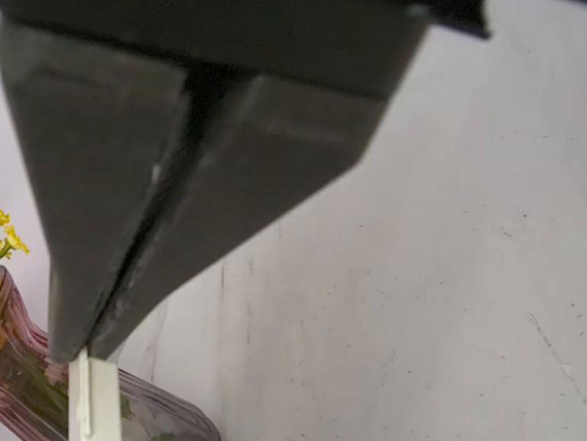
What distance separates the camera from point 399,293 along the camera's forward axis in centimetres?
40.1

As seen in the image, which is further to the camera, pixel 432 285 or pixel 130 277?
pixel 432 285

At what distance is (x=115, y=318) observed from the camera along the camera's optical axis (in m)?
0.095

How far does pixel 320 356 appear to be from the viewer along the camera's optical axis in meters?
0.403

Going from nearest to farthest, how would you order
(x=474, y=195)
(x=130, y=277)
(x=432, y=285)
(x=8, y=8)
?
(x=8, y=8) < (x=130, y=277) < (x=432, y=285) < (x=474, y=195)

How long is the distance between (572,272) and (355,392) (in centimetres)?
13.6

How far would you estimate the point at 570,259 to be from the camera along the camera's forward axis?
35.3 centimetres

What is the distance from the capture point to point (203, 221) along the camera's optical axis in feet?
0.252

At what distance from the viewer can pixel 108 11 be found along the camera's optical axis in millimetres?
50

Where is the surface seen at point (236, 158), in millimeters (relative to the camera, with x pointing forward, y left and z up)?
(68, 8, 8)

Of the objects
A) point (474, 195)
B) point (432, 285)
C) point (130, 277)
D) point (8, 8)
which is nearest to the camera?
point (8, 8)

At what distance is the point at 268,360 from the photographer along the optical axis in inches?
16.91

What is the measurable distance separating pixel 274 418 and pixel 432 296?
13.5 cm

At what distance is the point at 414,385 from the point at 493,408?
1.75 inches

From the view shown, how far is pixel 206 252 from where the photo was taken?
83 millimetres

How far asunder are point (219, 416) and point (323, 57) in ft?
1.307

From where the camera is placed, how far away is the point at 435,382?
0.344m

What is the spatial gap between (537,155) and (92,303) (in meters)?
0.380

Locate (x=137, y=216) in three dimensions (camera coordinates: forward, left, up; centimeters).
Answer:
(7.2, 2.3, 0.1)

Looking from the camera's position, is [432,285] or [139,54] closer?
[139,54]

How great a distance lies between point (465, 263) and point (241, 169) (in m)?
0.339

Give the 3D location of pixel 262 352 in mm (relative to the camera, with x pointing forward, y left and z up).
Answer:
(437, 29, -103)
